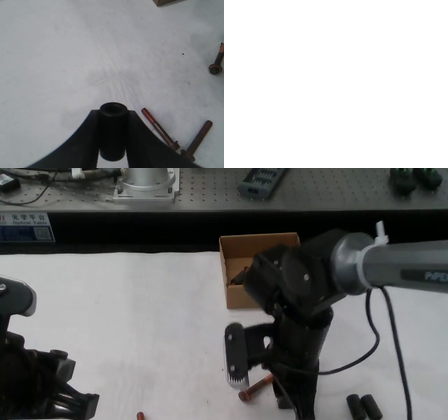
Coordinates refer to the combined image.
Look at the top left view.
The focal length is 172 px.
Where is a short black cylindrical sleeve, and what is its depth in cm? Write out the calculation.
Location: (112, 137)
Opposite edges: (110, 161), (115, 102)
Span in pixels = sqrt((115 - 110)^2 + (161 - 102)^2) = 59 px
Physical span: about 3.8 cm
Distance from the camera = focal length * physical span / span in pixels = 172 * 3.8 / 59 = 11.1 cm
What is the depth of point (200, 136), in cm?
25.4
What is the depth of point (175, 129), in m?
0.268
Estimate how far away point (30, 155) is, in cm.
25.8
